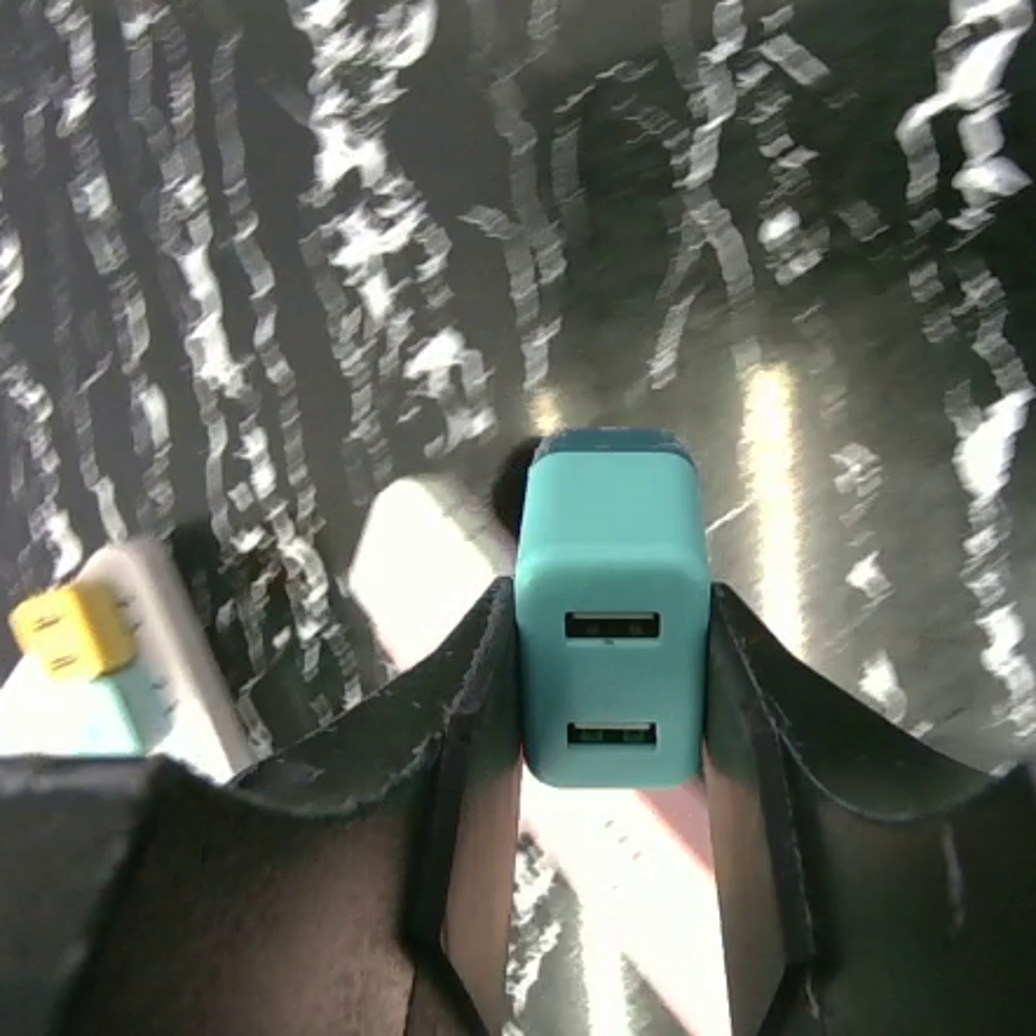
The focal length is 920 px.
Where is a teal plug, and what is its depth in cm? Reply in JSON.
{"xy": [610, 566], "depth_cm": 12.0}
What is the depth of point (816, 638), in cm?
28.7
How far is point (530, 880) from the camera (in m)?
0.071
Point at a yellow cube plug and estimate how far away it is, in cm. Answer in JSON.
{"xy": [69, 626], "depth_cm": 38.4}
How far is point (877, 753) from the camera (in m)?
0.080
